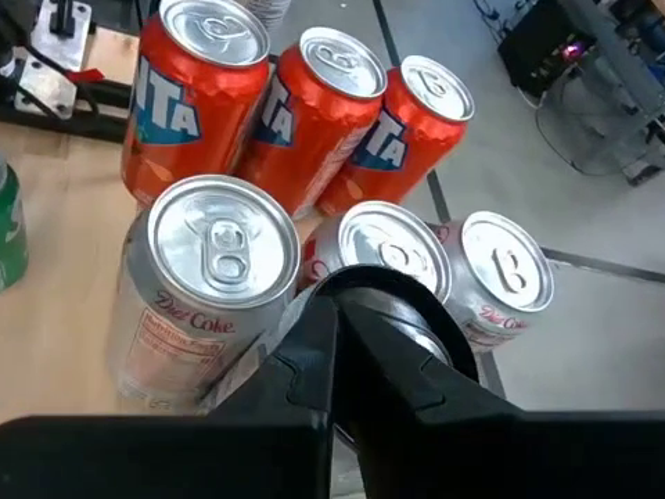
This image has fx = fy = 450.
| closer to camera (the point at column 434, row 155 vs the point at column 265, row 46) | The point at column 265, row 46. |
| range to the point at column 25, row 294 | 14 inches. |
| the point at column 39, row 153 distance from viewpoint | 16 inches. |
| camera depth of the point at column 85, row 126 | 17 inches. |
